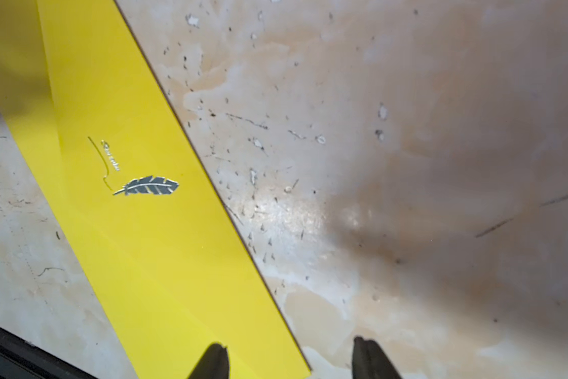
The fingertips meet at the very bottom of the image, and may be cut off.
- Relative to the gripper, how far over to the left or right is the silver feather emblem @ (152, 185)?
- 66mm left
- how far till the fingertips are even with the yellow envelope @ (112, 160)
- 87mm
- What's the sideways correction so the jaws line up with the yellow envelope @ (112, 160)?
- 89mm left
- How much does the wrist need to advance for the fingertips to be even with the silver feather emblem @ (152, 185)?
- 76mm
